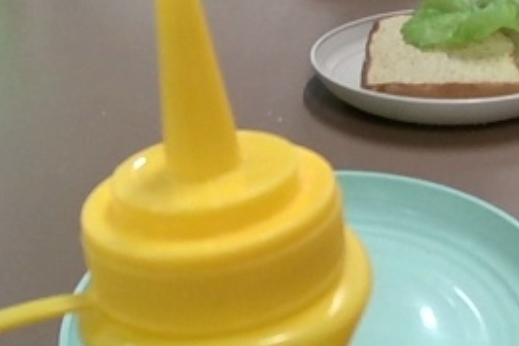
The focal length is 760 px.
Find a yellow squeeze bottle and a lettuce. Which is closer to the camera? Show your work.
Yellow squeeze bottle: pixel (230, 271), depth ≈ 8.7 cm
Lettuce: pixel (516, 2), depth ≈ 57.3 cm
Compare the depths: 8.7 < 57.3
Closer: yellow squeeze bottle
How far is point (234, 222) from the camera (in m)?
0.089
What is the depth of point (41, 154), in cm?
48.0
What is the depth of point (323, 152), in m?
0.464
